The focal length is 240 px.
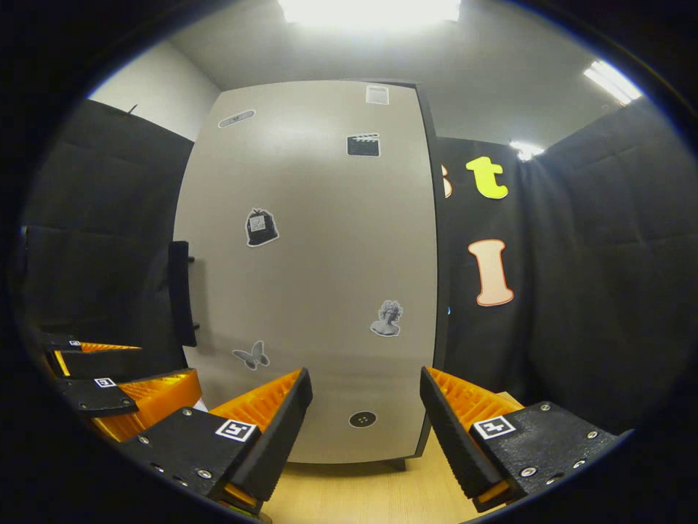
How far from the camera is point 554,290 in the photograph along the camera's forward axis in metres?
0.668

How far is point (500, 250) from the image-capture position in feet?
2.798

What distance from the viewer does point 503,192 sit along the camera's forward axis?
91.5 cm

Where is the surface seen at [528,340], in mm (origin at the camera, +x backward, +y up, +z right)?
(-731, -382, 770)

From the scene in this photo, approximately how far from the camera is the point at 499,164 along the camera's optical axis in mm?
956

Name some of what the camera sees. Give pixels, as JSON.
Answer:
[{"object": "handle", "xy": [181, 292]}, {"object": "door", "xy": [319, 255]}]

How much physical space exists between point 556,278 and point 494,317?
0.341m

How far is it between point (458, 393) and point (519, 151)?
4.948 ft

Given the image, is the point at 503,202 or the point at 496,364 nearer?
the point at 496,364

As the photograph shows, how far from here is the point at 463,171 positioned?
981 mm

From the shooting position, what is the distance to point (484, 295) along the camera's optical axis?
0.819m

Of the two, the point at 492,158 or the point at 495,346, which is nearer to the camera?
the point at 495,346

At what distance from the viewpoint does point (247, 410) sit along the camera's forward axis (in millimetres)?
83

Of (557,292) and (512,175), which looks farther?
(512,175)

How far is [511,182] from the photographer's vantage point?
91.6 cm

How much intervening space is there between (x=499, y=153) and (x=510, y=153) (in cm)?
8.2

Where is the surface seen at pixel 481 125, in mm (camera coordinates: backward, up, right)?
(-1026, 972, 798)

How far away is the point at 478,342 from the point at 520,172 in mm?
1015
